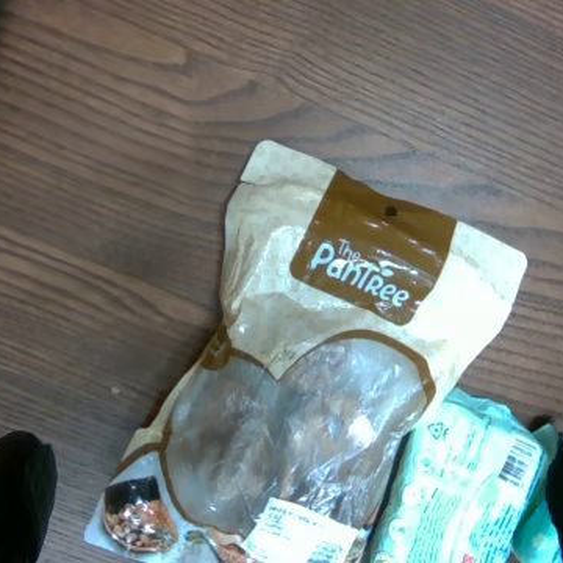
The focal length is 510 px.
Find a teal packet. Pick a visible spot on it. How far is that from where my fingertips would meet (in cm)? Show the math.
Where the fingertips would meet: at (288, 462), depth ≈ 9.5 cm
Teal packet: at (471, 462), depth ≈ 27.0 cm
Ahead = object depth − fingertip depth = 27.0 − 9.5 = 17.5 cm
Right of the fingertips ≈ 9.6 cm
Down from the fingertips ≈ 6.2 cm
Distance = √(ahead² + right² + down²) = √(17.5² + 9.6² + 6.2²) = 20.9 cm
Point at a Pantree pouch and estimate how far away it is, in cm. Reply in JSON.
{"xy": [366, 288], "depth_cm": 25.1}
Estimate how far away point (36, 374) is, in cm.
27.1
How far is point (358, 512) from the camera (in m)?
0.252
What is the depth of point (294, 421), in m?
0.242
